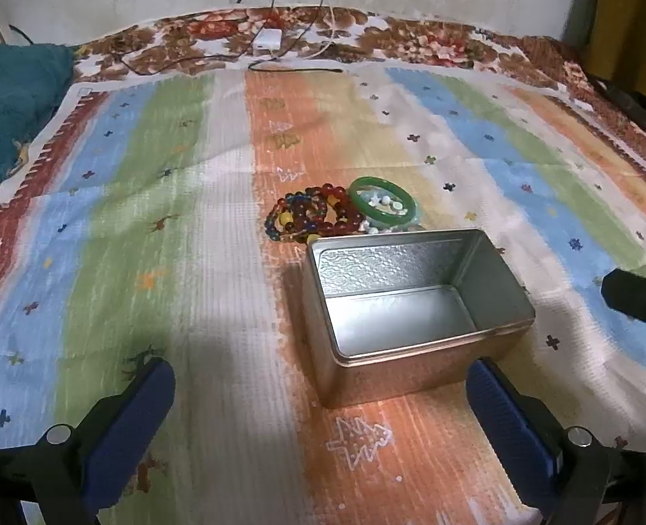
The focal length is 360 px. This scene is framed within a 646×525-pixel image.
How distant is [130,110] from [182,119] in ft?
0.447

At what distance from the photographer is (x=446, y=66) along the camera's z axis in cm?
81.3

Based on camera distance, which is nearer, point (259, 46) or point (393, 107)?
point (393, 107)

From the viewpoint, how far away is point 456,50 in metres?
0.867

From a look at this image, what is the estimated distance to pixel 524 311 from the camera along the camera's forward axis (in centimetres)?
21.7

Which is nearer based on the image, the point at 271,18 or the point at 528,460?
the point at 528,460

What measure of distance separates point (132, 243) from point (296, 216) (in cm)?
16.9

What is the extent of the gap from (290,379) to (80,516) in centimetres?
20.3

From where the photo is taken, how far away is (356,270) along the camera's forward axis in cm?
27.0

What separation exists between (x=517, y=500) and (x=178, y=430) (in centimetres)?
22.3

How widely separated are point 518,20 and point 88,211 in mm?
1453

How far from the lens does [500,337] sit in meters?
0.206

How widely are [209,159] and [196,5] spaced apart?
2.539ft

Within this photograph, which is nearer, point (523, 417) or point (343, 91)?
point (523, 417)

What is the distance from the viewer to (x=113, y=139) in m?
0.462

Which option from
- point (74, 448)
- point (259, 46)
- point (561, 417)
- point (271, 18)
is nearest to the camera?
point (74, 448)

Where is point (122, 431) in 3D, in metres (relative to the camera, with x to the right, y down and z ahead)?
(-0.049, 0.042, 0.071)

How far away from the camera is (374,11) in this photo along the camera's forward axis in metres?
0.914

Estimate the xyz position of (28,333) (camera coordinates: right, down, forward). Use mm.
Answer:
(-260, 63, 234)

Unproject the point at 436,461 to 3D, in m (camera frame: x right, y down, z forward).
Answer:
(0.074, 0.129, 0.199)

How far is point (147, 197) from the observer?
14.19 inches

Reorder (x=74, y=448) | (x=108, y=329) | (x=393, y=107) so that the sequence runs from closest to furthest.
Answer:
(x=74, y=448), (x=108, y=329), (x=393, y=107)

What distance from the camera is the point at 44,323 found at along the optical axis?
24.3cm
